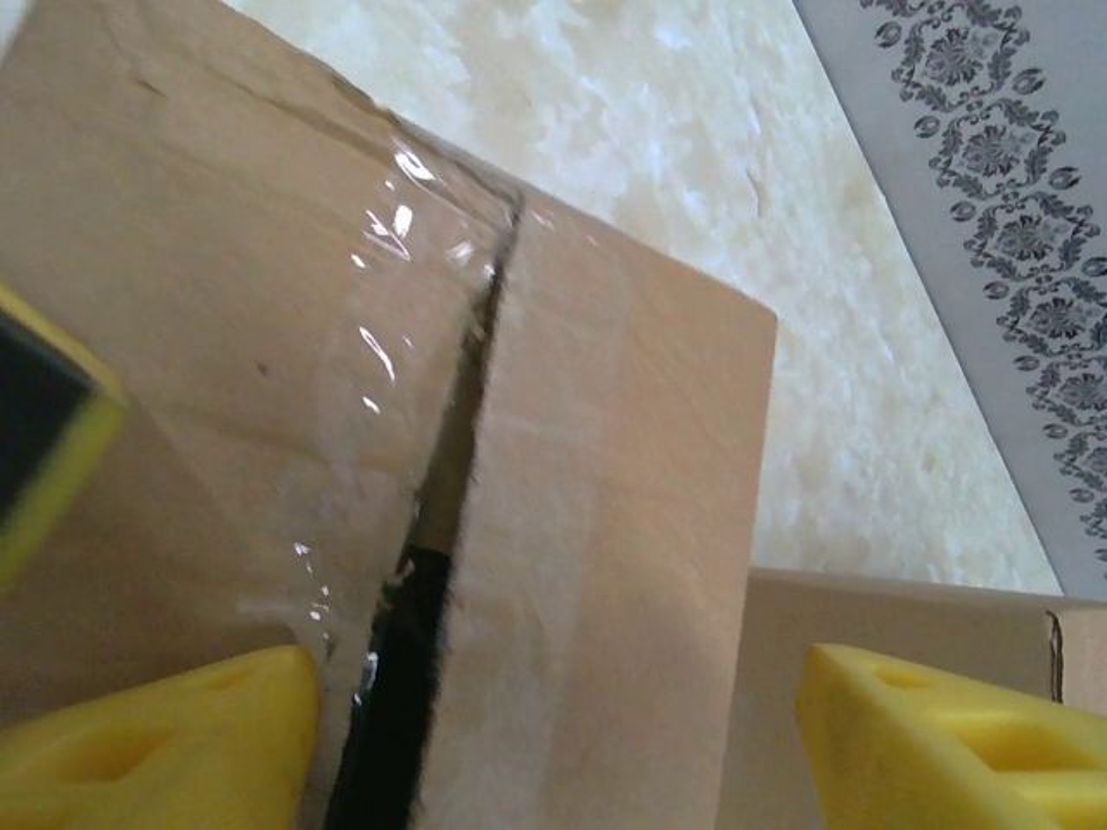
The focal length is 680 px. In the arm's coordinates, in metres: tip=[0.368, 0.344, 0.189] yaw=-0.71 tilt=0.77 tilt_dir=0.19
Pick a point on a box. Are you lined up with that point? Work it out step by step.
Box: at (1028, 644)
Spot straight below the gripper: (512, 661)
Error right in the image ≈ 0.185 m
Error up in the image ≈ -0.019 m, ignoring height (the point only appears above the landing spot because of the viewpoint)
Image right, in the arm's axes = (cos(yaw), sin(yaw)) = (cos(-0.71), sin(-0.71)) = (0.758, -0.652)
Image up, in the arm's axes = (-sin(yaw), cos(yaw)) = (0.652, 0.758)
Move = error right · image right + error up · image up = 0.185 · (0.758, -0.652) + (-0.019) · (0.652, 0.758) = (0.128, -0.135) m
Target = tip + move = (0.368, 0.344) + (0.128, -0.135) = (0.496, 0.209) m
Distance to move = √(0.128² + (-0.135)²) = 0.186 m
Lined up (within 0.02 m)? 0.186 ≥ 0.02, so no
